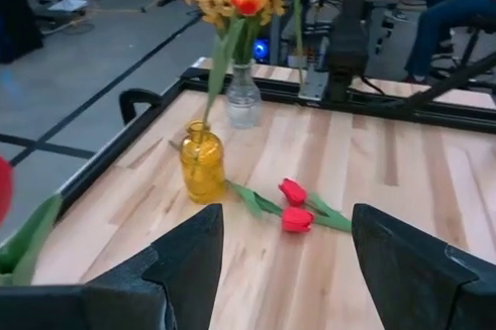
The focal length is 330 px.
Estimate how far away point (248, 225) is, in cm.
48.2
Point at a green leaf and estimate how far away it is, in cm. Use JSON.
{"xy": [10, 251], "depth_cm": 15.8}
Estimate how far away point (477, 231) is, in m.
0.475
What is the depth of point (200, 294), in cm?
8.0
